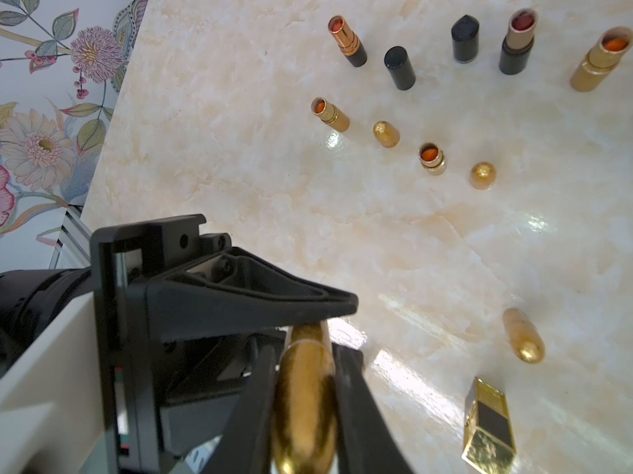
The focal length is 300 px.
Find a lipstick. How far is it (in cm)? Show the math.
Location: (518, 43)
Edges: (508, 74), (528, 8)
Apparent size = sqrt((528 - 508)^2 + (74 - 8)^2) = 69 px
Actual size ≈ 5.3 cm
Distance from the camera = focal length * actual size / apparent size = 300 * 5.3 / 69 = 23.0 cm
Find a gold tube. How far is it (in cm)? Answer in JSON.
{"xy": [303, 434], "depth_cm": 6.9}
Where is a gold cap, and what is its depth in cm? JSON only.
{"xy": [385, 131], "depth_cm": 27.6}
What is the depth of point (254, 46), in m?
0.408
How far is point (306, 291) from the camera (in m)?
0.139
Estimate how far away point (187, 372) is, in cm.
12.1
